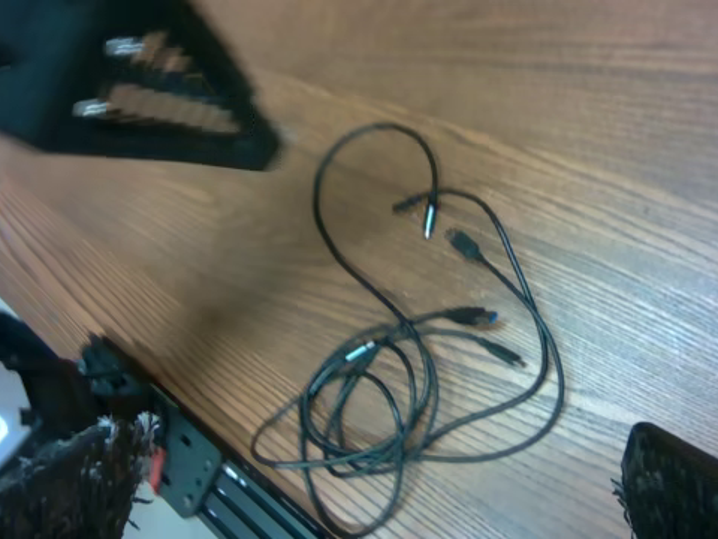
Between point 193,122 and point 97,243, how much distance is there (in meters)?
0.555

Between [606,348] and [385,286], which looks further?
[385,286]

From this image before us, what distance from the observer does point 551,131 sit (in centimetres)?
40.6

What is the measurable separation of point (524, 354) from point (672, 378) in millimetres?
102

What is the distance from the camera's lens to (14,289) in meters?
0.713

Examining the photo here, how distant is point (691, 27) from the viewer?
0.372 m

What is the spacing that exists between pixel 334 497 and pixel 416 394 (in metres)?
0.114

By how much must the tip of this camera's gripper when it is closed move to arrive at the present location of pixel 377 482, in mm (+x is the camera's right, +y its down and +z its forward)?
(10, 142, 305)

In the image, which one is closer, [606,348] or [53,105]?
[53,105]

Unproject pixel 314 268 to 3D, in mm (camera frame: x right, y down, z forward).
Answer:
(-42, -1, 483)

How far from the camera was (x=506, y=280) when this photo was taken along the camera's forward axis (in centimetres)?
39.1

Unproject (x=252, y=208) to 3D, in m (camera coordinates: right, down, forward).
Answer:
(-0.116, -0.067, 0.542)

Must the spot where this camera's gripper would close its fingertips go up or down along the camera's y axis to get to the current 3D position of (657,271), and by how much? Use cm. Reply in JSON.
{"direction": "up", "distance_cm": 3.3}

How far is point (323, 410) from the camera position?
440 millimetres

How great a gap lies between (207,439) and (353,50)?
428 mm

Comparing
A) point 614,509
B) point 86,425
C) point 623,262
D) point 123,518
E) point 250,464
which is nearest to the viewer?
point 123,518

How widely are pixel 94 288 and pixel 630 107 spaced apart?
2.057ft

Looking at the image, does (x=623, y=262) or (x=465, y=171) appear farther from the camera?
(x=465, y=171)

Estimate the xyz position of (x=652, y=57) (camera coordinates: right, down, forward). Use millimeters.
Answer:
(242, -174, 381)

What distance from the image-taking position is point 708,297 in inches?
12.71

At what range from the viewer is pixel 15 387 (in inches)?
14.34

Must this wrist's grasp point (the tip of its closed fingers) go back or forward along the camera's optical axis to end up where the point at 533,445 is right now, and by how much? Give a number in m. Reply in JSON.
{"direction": "forward", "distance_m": 0.258}

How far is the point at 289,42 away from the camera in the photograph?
22.90 inches

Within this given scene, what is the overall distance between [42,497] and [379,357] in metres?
0.366

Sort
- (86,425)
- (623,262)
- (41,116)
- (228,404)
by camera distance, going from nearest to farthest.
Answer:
(41,116) < (623,262) < (86,425) < (228,404)

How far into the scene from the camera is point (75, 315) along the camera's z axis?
636mm

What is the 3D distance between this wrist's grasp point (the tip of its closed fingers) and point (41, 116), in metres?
0.135
